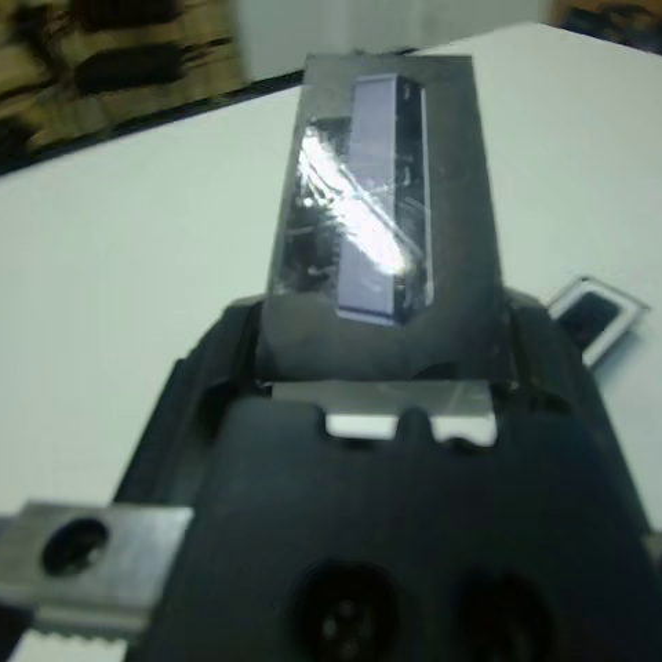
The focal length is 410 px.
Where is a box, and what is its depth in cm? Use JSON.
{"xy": [385, 288], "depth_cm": 9.3}
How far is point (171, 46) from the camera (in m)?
2.031
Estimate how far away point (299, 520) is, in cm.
4.6
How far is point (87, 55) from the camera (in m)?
1.904
